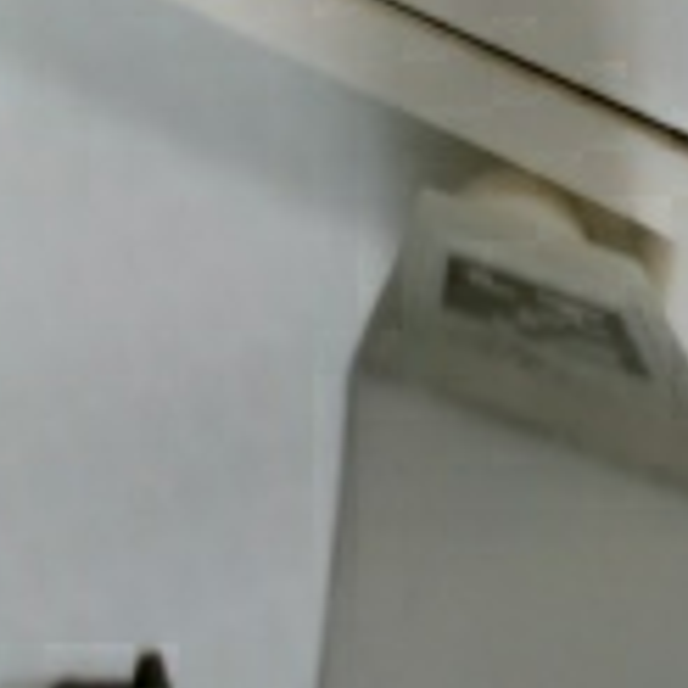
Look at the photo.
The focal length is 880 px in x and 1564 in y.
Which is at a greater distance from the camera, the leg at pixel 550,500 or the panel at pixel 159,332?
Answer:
The panel
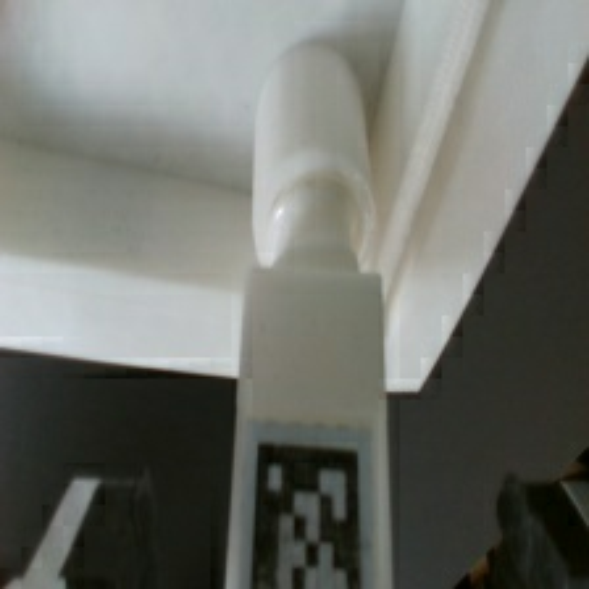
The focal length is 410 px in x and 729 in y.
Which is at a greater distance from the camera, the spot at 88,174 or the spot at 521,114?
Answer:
The spot at 88,174
